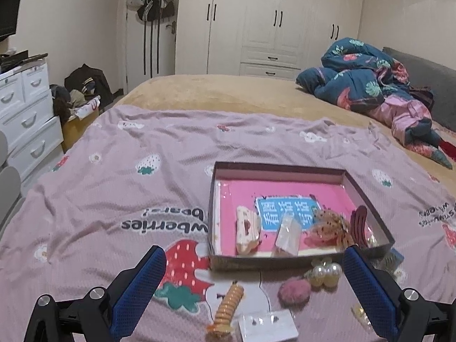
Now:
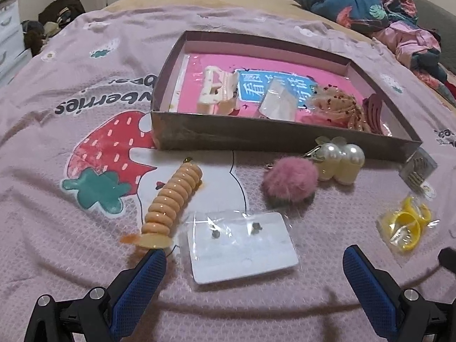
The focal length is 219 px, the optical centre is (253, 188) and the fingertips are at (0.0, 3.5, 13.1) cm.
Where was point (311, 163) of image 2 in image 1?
[306, 281]
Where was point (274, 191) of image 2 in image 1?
[285, 299]
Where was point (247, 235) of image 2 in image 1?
[271, 323]
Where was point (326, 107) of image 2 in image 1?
[320, 233]
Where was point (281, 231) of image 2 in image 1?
[289, 319]
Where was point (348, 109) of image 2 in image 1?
[336, 231]
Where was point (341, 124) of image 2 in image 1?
[331, 242]
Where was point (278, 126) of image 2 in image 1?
[287, 259]
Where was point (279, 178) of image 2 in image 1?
[288, 293]
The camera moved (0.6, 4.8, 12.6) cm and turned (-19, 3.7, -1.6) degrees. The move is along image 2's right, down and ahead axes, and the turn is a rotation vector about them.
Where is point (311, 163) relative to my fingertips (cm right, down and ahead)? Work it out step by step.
Same point in image 1: (306, 281)
Lens distortion: too large to triangulate
Depth ~ 15.2 cm
Right of the camera ~ 4.2 cm
Down from the camera ~ -1.9 cm
From the fingertips = (right, down, depth) - fingertips = (4.2, -1.9, 15.2) - (0.0, 3.5, 13.1) = (4.2, -5.4, 2.1) cm
Between the fingers? no
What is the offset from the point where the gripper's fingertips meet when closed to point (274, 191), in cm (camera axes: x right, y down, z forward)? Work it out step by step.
Same point in image 1: (285, 299)
Lens distortion: too large to triangulate
Depth ~ 14.7 cm
Right of the camera = (x - centre x) * depth / focal length = (274 - 253) * 14.7 / 219 = 1.4 cm
Down from the camera = (y - centre y) * depth / focal length = (191 - 188) * 14.7 / 219 = 0.2 cm
From the fingertips = (right, down, depth) - fingertips = (1.4, 0.2, 14.7) - (0.0, 3.5, 13.1) = (1.4, -3.3, 1.6) cm
Between the fingers? no
